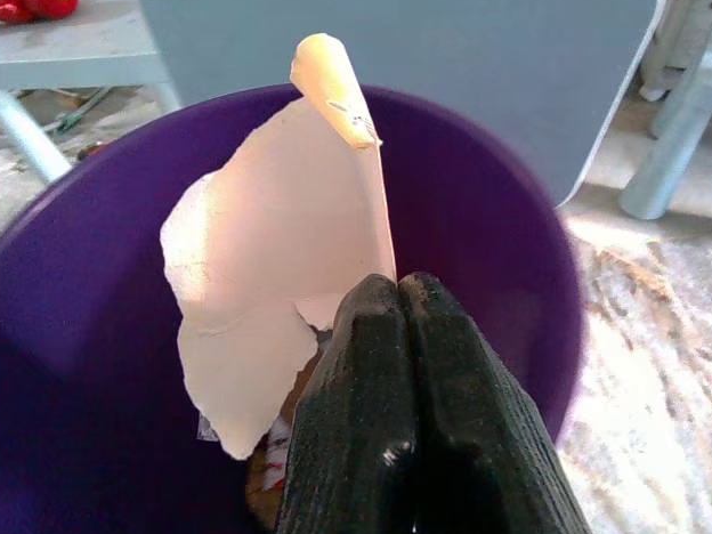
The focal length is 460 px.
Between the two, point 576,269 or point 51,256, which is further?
point 51,256

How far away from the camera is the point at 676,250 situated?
0.885 meters

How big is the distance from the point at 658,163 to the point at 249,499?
0.888 meters

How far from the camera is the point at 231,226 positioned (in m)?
0.156

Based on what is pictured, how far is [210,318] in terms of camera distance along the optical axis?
0.168 meters

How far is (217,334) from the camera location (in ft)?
0.555

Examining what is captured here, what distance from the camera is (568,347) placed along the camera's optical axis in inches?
6.75

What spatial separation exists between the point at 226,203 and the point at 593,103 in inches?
11.20

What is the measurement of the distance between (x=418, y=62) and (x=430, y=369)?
0.323 metres

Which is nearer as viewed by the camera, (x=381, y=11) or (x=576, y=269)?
(x=576, y=269)

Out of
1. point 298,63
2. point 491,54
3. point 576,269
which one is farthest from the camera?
point 491,54

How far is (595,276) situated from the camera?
0.875m

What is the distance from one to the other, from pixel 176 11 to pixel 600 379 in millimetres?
779

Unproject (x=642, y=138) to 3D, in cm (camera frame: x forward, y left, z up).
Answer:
(107.4, -66.8, 29.9)

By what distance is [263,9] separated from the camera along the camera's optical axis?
1.139 feet

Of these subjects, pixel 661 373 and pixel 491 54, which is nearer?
pixel 491 54

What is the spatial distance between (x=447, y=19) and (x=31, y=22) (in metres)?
0.834

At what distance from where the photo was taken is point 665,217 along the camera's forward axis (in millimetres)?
933

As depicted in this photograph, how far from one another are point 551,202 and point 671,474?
2.207 ft

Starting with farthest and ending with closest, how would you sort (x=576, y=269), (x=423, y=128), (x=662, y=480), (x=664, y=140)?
(x=664, y=140) > (x=662, y=480) > (x=423, y=128) > (x=576, y=269)

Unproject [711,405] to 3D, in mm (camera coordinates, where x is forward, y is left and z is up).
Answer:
(718, -547, -213)

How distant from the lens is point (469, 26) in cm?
31.2

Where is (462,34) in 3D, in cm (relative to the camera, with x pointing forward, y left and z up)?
(31.7, -7.3, 16.0)
